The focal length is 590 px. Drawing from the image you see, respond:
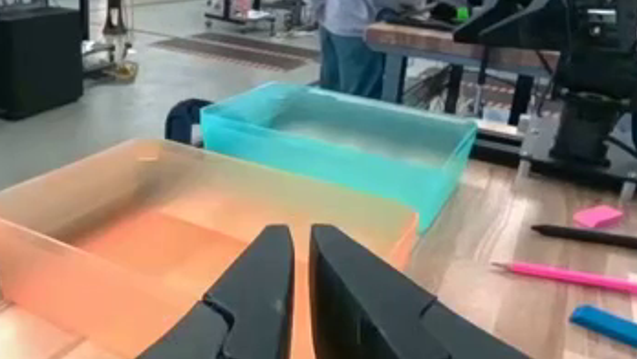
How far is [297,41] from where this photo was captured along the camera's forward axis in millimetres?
4999

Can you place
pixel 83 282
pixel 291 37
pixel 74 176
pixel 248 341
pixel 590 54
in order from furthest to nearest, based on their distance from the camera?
1. pixel 291 37
2. pixel 590 54
3. pixel 74 176
4. pixel 83 282
5. pixel 248 341

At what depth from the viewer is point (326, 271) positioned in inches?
3.50

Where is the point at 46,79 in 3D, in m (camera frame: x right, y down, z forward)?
(-1.548, -0.566, 3.203)

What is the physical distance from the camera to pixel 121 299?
32.5cm

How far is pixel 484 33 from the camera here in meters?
0.683

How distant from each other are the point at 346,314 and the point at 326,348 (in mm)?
13

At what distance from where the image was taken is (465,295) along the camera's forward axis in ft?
1.502

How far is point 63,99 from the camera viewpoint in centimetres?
334.2

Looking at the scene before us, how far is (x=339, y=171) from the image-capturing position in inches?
21.75

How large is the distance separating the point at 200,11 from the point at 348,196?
4.992 m

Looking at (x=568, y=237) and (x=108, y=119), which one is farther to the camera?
(x=108, y=119)

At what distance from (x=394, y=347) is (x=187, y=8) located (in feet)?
17.693

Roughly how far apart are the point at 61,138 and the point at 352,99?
2.545 meters

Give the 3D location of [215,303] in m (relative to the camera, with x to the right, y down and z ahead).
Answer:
(-0.013, 0.015, 0.074)

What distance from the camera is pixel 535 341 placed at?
0.415 m

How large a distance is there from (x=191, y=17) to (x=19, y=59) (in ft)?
7.381

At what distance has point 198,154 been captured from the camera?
0.499m

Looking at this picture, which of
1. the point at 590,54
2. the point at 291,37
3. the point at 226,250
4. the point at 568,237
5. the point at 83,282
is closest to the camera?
the point at 83,282

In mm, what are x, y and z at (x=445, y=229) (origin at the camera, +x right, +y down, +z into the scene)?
(113, 45, 555)

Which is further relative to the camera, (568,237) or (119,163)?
(568,237)

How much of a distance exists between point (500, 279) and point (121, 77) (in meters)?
3.874
